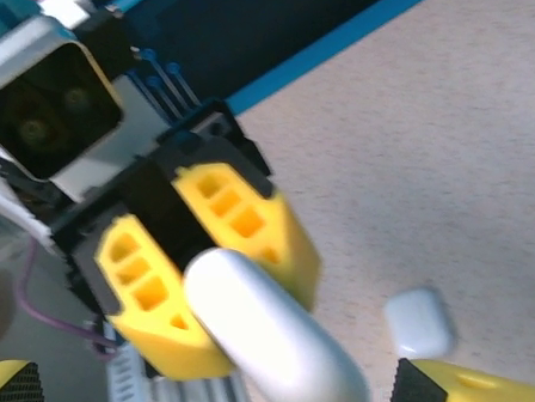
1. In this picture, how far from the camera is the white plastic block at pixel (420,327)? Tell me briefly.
About 37.1 centimeters.
